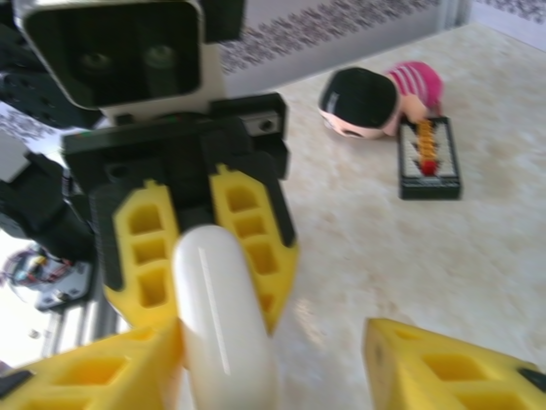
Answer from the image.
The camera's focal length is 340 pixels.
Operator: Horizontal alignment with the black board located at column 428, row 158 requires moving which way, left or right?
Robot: right
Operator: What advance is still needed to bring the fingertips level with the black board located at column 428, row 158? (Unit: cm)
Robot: 32.9 centimeters
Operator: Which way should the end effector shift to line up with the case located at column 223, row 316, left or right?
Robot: left
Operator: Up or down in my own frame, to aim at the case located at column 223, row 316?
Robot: up
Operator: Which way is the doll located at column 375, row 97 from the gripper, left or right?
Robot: right
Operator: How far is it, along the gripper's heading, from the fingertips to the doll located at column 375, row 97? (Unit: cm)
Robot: 38.2 centimeters
